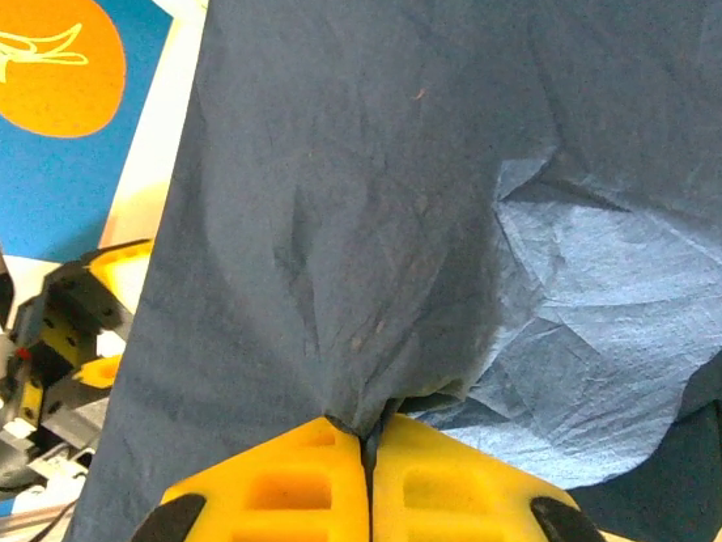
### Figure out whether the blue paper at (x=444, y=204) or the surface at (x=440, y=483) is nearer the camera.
surface at (x=440, y=483)

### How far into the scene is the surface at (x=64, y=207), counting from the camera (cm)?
61.0

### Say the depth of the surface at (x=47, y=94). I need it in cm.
55.7

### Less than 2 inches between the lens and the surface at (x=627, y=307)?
No

